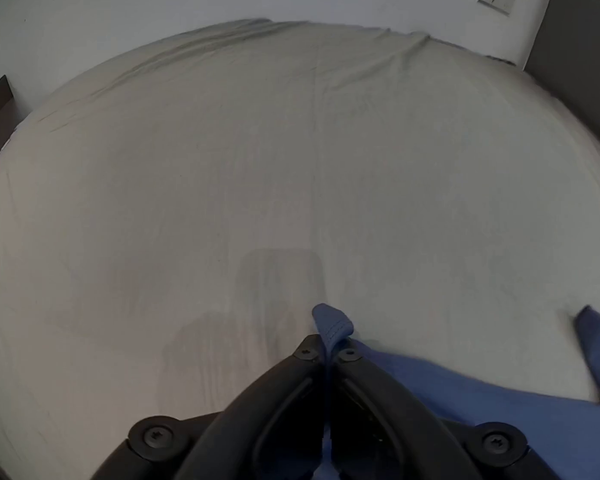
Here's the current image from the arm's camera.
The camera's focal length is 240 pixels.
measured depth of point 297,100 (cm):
24.8
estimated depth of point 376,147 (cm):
20.1
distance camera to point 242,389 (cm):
10.8
